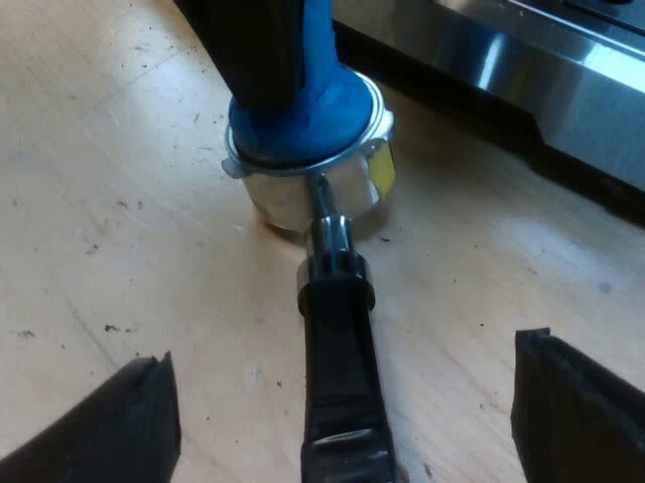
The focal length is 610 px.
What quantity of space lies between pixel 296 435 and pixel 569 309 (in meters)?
0.11

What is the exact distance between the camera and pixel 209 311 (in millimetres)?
217

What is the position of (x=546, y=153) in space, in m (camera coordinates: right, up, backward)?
(0.094, 0.043, -0.271)

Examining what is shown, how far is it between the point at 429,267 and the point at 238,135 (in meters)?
0.09

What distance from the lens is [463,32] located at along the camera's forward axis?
25.4cm

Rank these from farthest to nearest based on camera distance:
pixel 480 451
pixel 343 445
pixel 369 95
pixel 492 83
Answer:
pixel 492 83, pixel 369 95, pixel 480 451, pixel 343 445

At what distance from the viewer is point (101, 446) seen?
80mm

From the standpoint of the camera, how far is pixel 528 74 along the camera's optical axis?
246mm

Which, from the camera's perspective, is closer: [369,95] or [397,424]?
[397,424]

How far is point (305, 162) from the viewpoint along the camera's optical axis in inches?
8.05

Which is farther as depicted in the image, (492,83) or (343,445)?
(492,83)

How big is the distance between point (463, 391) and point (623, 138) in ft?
0.38

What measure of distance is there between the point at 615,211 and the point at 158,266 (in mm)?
185

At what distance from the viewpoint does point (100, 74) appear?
0.30 m

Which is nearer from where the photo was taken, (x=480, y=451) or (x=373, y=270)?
(x=480, y=451)

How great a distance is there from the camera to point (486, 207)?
0.26 meters

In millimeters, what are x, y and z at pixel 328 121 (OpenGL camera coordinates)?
(-1, 43, -203)

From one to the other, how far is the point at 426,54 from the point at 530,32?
0.05 metres

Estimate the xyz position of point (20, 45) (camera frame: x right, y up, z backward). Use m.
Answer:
(-0.154, 0.103, -0.307)

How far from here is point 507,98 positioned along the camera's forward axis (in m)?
0.26

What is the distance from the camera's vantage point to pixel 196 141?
27.1cm

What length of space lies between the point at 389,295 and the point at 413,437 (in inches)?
2.11

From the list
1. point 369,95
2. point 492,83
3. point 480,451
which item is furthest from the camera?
point 492,83
